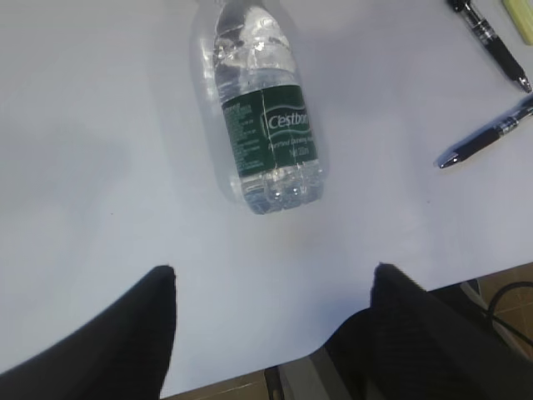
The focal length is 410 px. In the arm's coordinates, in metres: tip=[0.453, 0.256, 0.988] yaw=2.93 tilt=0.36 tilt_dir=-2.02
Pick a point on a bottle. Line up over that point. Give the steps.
Bottle: at (254, 64)
Where the gripper would land: (247, 220)
Error right in the picture ≈ 0.001 m
Error up in the picture ≈ 0.111 m
Picture right, in the arm's axes = (cos(yaw), sin(yaw)) = (cos(2.93), sin(2.93)) = (-0.978, 0.210)
Picture up, in the arm's axes = (-sin(yaw), cos(yaw)) = (-0.210, -0.978)
Move = error right · picture right + error up · picture up = 0.001 · (-0.978, 0.210) + 0.111 · (-0.210, -0.978) = (-0.024, -0.108) m
Goal = tip + move = (0.453, 0.256) + (-0.024, -0.108) = (0.429, 0.148) m
Length of the move = √((-0.024)² + (-0.108)²) = 0.111 m
Lined up before moving (within 0.02 m)? 0.111 ≥ 0.02, so no
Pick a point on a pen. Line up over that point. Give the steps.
Pen: at (519, 74)
Where the gripper would land: (247, 220)
Error right in the picture ≈ 0.222 m
Error up in the picture ≈ 0.122 m
Picture right, in the arm's axes = (cos(yaw), sin(yaw)) = (cos(2.93), sin(2.93)) = (-0.978, 0.210)
Picture up, in the arm's axes = (-sin(yaw), cos(yaw)) = (-0.210, -0.978)
Move = error right · picture right + error up · picture up = 0.222 · (-0.978, 0.210) + 0.122 · (-0.210, -0.978) = (-0.243, -0.073) m
Goal = tip + move = (0.453, 0.256) + (-0.243, -0.073) = (0.210, 0.183) m
Length of the move = √((-0.243)² + (-0.073)²) = 0.254 m
Lined up before moving (within 0.02 m)? 0.254 ≥ 0.02, so no
